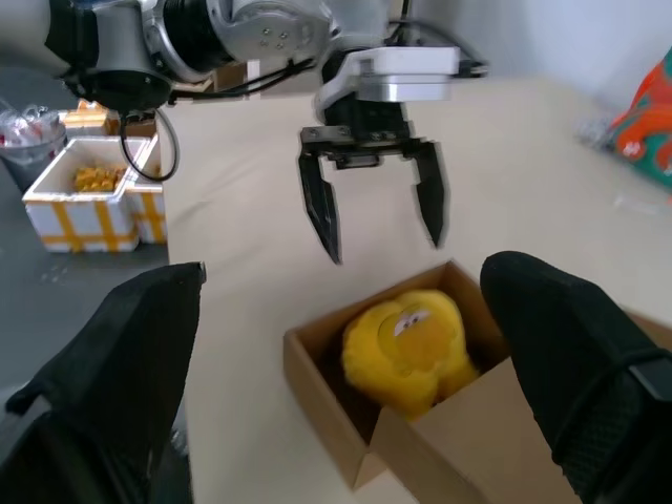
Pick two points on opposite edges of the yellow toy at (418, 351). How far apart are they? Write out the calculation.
True span ≈ 8.0 cm
Endpoints: (349, 381), (463, 333)
Apparent span = sqrt((463 - 349)^2 + (381 - 333)^2) = 124 px
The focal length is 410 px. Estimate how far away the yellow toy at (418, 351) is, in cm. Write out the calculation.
Distance = focal length * true span / apparent span = 410 * 8.0 / 124 = 26.5 cm
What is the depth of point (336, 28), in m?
0.271
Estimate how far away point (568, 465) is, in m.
0.068
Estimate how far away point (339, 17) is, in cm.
26.9
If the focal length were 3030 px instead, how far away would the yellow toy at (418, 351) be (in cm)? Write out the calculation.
Distance = focal length * true span / apparent span = 3030 * 8.0 / 124 = 195.5 cm
